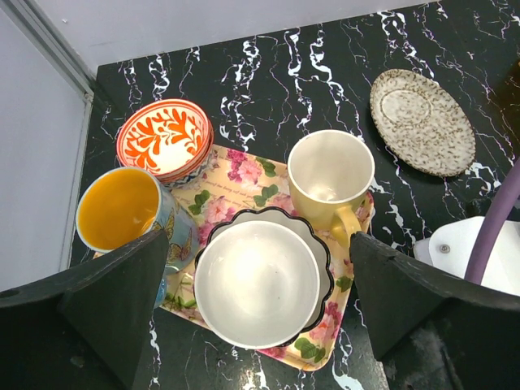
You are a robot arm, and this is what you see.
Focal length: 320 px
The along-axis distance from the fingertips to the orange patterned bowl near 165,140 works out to 25.3 cm.
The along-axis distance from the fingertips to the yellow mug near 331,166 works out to 17.1 cm.
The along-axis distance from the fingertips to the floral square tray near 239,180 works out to 20.6 cm.
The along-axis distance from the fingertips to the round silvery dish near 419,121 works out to 27.1 cm.
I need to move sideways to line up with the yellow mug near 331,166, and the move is 7.8 cm right.
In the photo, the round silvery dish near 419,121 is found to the right of the gripper.
